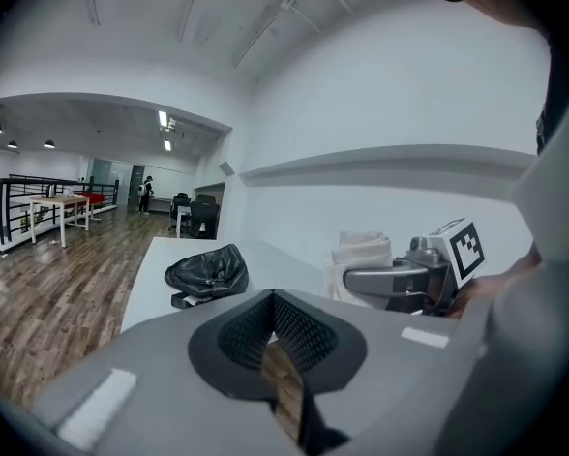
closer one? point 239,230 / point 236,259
point 236,259

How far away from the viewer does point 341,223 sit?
891 mm

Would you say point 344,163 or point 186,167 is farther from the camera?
point 186,167

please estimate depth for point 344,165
874 mm

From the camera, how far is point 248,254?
1001 mm

